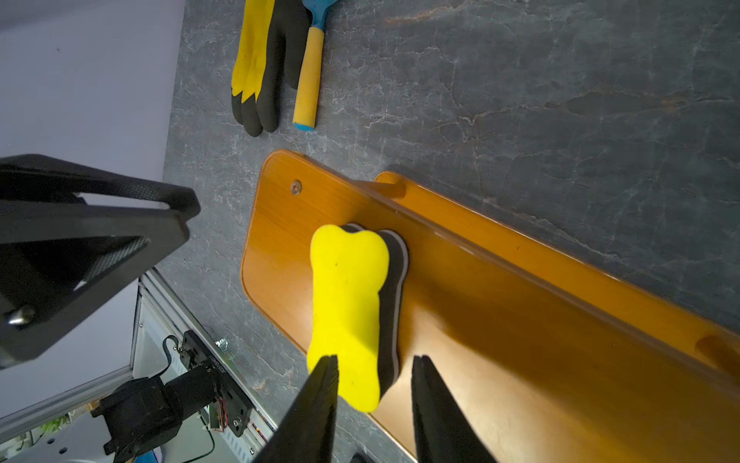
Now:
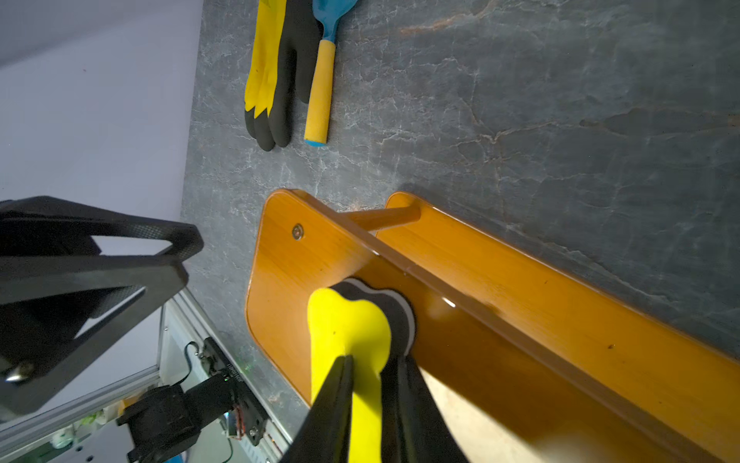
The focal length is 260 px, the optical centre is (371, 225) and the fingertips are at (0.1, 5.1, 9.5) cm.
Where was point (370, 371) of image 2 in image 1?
[369, 292]
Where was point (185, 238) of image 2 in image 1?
[182, 201]
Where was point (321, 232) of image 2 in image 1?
[318, 185]
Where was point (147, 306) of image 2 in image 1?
[149, 258]
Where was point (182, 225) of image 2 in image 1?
[179, 188]
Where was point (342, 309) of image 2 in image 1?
[344, 242]
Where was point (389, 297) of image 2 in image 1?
[385, 233]
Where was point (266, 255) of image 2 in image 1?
[263, 214]
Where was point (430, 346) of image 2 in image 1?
[423, 273]
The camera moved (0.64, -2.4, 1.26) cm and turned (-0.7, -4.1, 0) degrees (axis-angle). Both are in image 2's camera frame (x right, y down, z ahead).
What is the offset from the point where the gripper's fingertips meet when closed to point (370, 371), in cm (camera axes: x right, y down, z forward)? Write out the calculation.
In image 1: (369, 292)
Lens distortion: small
Without the rotation = (369, 292) rotated by (0.7, 4.1, 0) degrees = (388, 289)
Disparity in y = 289 - 371 = -82 px
Pixels from centre = 289 - 225 = 64 px
Depth = (focal length * move down - pixels from centre * move ahead) / disparity = (260 * (-2.4) - 64 * 1.26) / (-82) = (-624 - 80.64) / (-82) = -704.64 / (-82) = 8.6 cm
Right of the camera ≈ 0.0 cm
Down from the camera ≈ 4.5 cm
Offset = (right, down, depth) - fingertips = (0.0, 4.5, 8.6) - (0.1, 5.1, 9.5) = (-0.1, -0.6, -0.9) cm
Is that point where the fingertips would close? yes
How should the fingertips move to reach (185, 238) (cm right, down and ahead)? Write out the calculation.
In image 1: (182, 201)
Lens distortion: small
Without the rotation = (182, 201) rotated by (0.7, 4.1, 0) degrees = (209, 199)
Disparity in y = 199 - 238 = -39 px
Pixels from centre = 199 - 225 = -26 px
Depth = (focal length * move down - pixels from centre * move ahead) / disparity = (260 * (-2.4) - (-26) * 1.26) / (-39) = (-624 - (-32.76)) / (-39) = -591.24 / (-39) = 15.2 cm
Right of the camera = (x - centre x) * depth / focal length = (185 - 371) * 15.2 / 260 = -10.9 cm
Down from the camera = (y - centre y) * depth / focal length = (238 - 225) * 15.2 / 260 = 0.8 cm
Offset = (right, down, depth) - fingertips = (-10.9, 0.8, 15.2) - (0.1, 5.1, 9.5) = (-11.0, -4.3, 5.7) cm
Is that point where the fingertips would close? no
